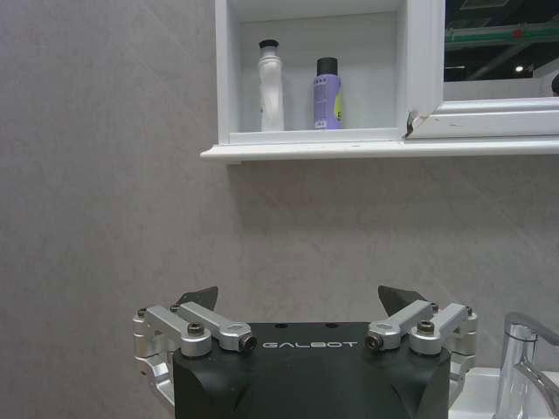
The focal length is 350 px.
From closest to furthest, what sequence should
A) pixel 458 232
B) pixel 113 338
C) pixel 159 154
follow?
pixel 458 232
pixel 159 154
pixel 113 338

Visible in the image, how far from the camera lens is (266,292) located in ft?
2.13

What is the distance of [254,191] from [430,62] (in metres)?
0.35

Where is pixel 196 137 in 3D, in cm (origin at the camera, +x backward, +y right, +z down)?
(-64.1, -15.7, -14.4)

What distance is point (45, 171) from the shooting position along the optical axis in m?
0.69

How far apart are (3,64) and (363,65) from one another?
27.97 inches

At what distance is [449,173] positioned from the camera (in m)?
0.58

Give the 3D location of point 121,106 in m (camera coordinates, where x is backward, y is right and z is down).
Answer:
(-0.657, -0.307, -0.209)

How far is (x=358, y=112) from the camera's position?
0.59m

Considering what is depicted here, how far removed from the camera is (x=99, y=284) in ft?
2.29

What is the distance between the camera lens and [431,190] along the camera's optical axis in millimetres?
590

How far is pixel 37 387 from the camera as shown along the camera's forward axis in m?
0.74

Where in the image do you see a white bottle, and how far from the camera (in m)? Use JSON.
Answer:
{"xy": [272, 85], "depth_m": 0.543}

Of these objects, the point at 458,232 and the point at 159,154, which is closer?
the point at 458,232

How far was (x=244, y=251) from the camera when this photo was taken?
64.7 cm

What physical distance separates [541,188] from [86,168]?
83.4cm

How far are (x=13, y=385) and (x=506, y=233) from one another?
41.32 inches

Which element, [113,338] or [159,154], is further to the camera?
[113,338]

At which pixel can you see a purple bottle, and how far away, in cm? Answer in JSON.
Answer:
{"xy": [327, 92], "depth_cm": 54.7}
